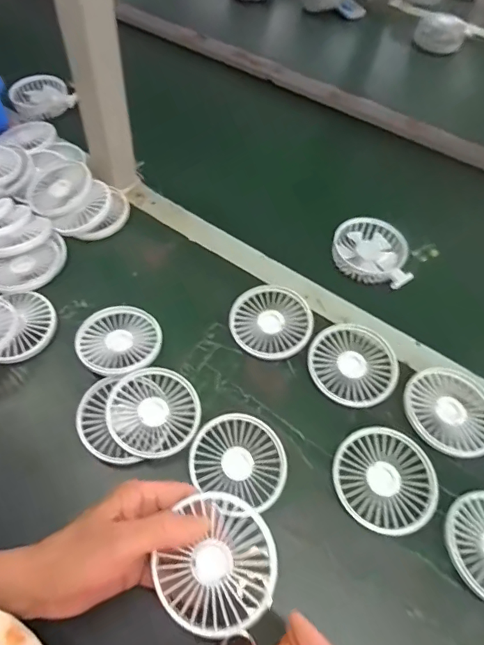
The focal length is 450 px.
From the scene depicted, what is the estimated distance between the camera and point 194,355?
0.487m

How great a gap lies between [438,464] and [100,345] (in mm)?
349

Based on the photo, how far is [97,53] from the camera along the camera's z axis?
470 millimetres

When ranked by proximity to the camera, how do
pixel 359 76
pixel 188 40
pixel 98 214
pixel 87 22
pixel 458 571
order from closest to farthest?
pixel 458 571
pixel 87 22
pixel 98 214
pixel 188 40
pixel 359 76

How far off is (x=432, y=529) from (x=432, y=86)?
86.5cm

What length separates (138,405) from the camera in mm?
435

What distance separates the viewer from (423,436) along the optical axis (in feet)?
1.446

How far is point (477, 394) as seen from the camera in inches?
18.62

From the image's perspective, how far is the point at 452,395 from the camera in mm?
473

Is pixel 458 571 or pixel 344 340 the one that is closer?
pixel 458 571

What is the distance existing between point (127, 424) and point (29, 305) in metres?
0.194

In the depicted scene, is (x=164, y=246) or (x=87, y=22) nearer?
(x=87, y=22)

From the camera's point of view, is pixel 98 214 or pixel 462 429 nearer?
pixel 462 429

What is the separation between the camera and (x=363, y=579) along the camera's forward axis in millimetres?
397

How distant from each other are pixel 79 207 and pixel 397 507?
0.475 m

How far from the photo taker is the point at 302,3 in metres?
0.962

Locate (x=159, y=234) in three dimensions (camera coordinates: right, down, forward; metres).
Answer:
(-0.107, -0.114, 0.566)

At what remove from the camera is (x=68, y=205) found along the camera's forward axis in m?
0.542

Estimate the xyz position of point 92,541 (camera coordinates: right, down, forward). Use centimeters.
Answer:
(-10.0, 14.5, 30.0)

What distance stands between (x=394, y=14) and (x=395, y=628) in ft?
3.454

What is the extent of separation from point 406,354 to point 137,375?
0.962 feet

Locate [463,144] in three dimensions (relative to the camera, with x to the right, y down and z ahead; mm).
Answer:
(352, -286, 726)

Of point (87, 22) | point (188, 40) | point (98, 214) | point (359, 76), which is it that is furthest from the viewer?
point (359, 76)
